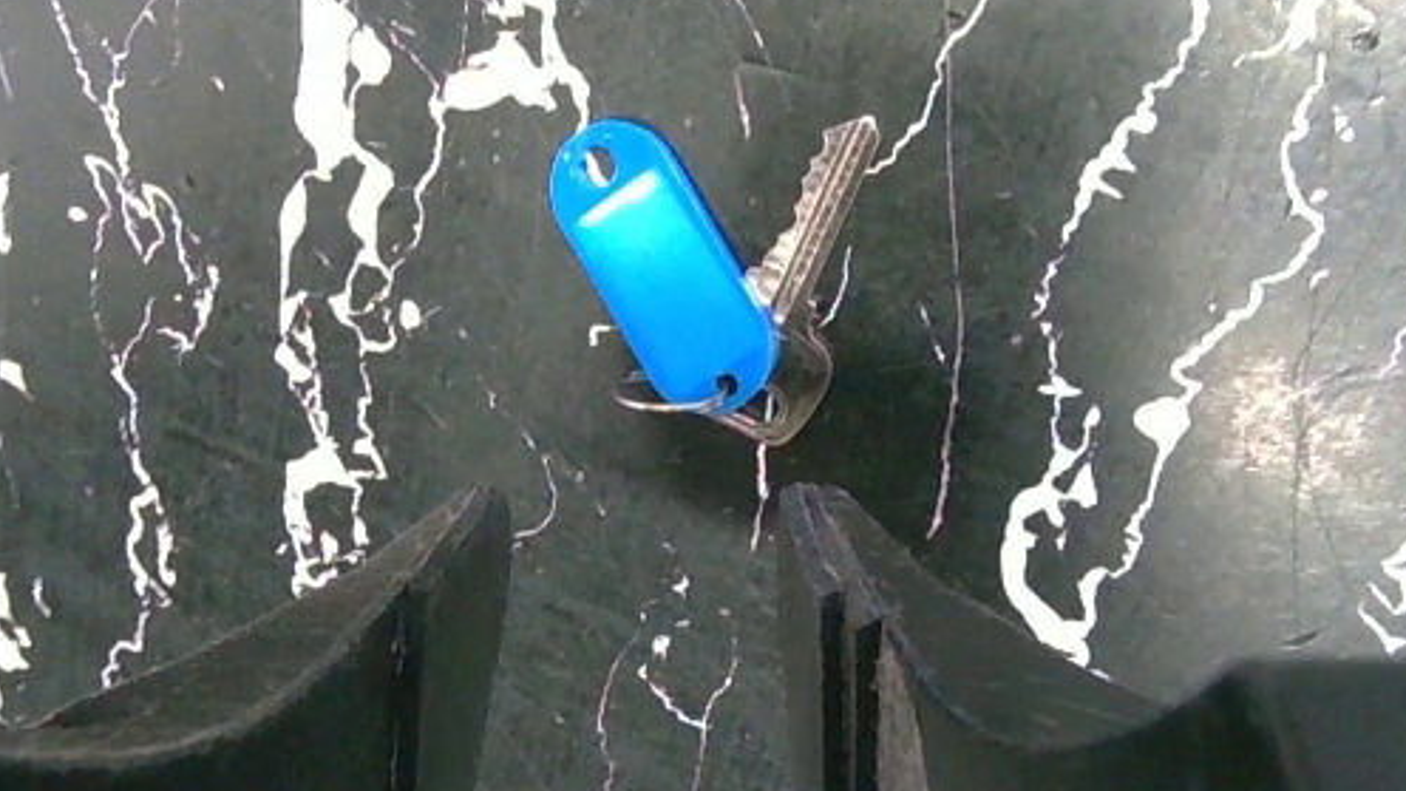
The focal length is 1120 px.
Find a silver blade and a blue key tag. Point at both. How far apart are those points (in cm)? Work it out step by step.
Silver blade: pixel (786, 282), depth ~ 16.9 cm
Blue key tag: pixel (647, 239), depth ~ 17.0 cm
Difference in the image plane ~ 2.2 cm
Depth difference = 17.0 - 16.9 = 0.1 cm
Straight-line distance = sqrt(difference in the image plane**2 + depth difference**2) = sqrt(2.2**2 + 0.1**2) = 2.2 cm
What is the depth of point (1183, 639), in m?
0.17
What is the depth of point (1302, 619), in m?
0.16
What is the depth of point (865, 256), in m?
0.17
